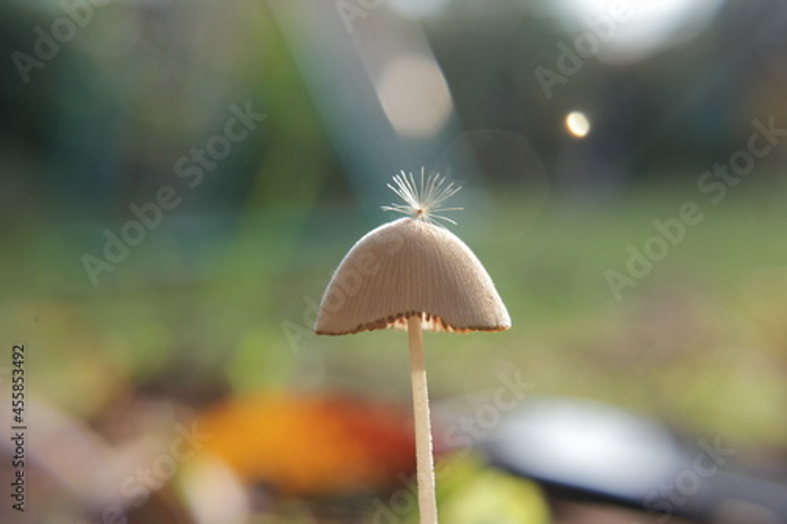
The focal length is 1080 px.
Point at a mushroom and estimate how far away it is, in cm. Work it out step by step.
Location: (413, 296)
Edges: (410, 177), (422, 520)
Span in pixels = sqrt((422 - 410)^2 + (520 - 177)^2) = 343 px
Physical span ≈ 3.4 cm
Distance from the camera = focal length * physical span / span in pixels = 1080 * 3.4 / 343 = 10.7 cm
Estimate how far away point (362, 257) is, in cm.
10.8
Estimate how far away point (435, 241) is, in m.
0.11
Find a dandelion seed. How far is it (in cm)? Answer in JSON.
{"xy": [424, 197], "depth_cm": 11.5}
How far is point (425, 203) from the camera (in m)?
0.12
